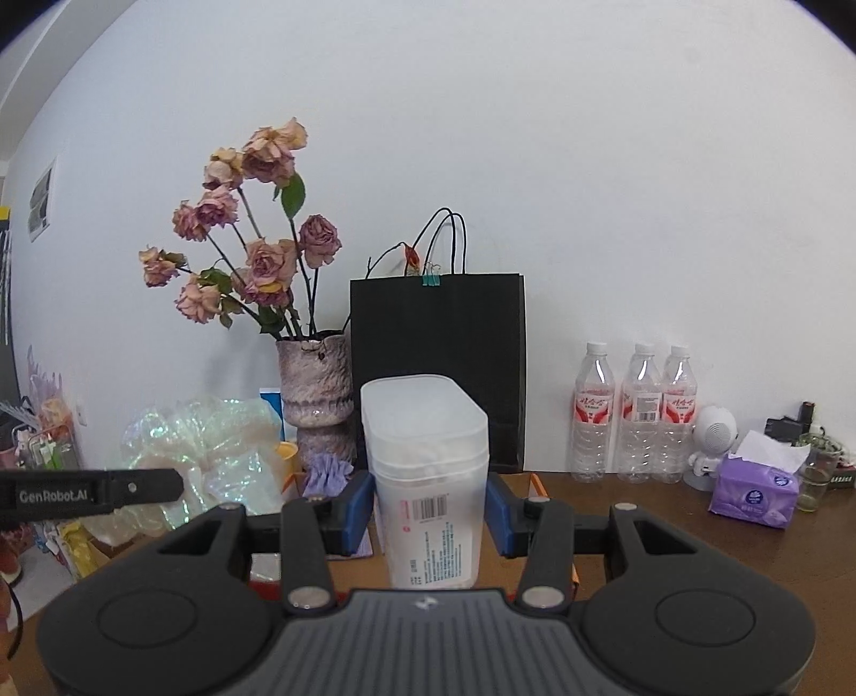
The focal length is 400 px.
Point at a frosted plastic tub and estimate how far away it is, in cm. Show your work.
Position in the image: (426, 471)
Opposite edges: (375, 485), (486, 479)
Apparent size = sqrt((486 - 375)^2 + (485 - 479)^2) = 111 px
Real size: about 3.5 cm
Distance from the camera = focal length * real size / apparent size = 400 * 3.5 / 111 = 12.6 cm
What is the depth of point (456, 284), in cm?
51.9
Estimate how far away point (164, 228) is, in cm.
81.1
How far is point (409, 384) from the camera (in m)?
0.151
